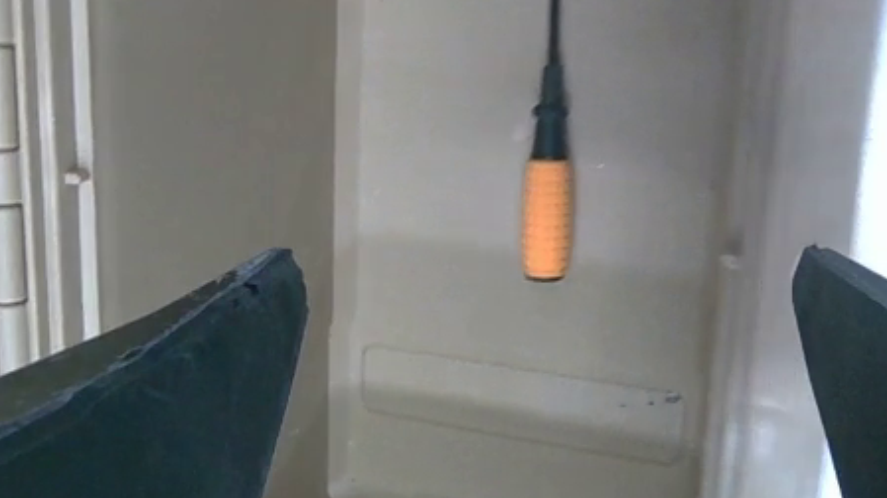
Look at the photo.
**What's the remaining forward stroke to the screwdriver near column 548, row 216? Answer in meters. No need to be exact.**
0.14

